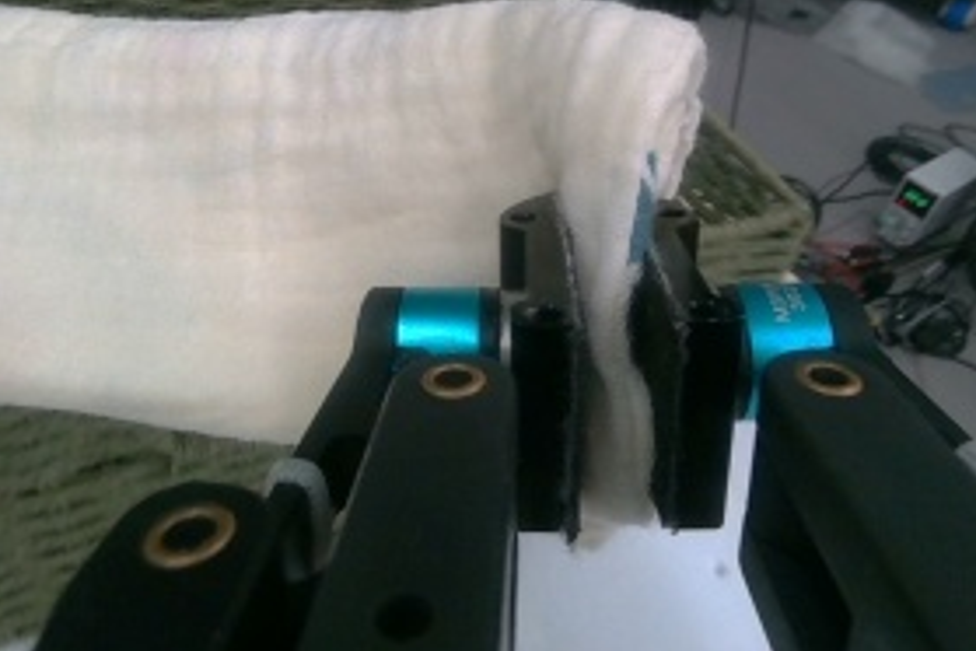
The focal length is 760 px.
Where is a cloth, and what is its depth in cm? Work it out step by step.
Position in the image: (103, 204)
Edge pixels: (184, 429), (239, 23)
Size in pixels = √((239 - 184)² + (429 - 23)²) = 410 px
True size ≈ 8.3 cm
Distance = focal length · true size / size in pixels = 760 · 8.3 / 410 = 15.4 cm
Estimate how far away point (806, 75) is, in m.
2.045
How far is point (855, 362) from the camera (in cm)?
7.0
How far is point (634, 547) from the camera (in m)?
0.303
